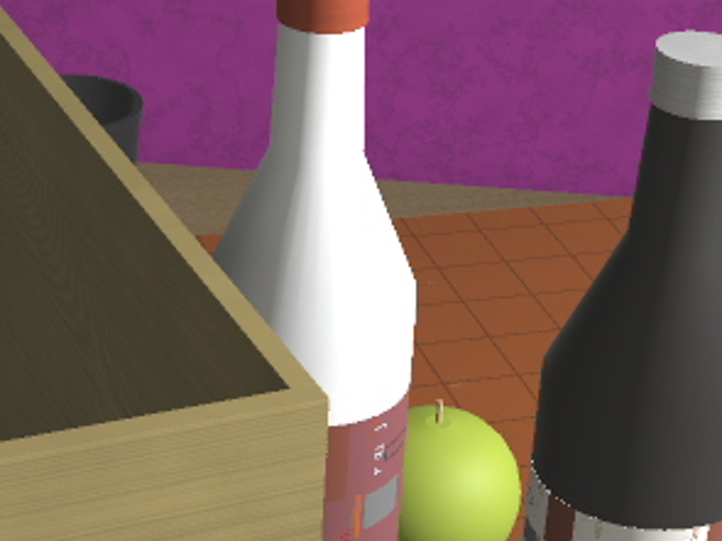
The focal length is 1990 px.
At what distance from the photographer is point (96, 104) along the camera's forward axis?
3.496ft

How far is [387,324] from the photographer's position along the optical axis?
2.234ft

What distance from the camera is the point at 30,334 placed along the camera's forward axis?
0.840 metres

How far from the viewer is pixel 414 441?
0.835 metres

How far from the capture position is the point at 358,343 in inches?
26.61

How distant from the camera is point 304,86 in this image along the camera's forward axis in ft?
2.147

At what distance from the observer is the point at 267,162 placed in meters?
0.675

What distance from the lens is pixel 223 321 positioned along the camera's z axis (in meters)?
0.615

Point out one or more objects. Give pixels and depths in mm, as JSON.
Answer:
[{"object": "bottle", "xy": [637, 500], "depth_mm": 636}]
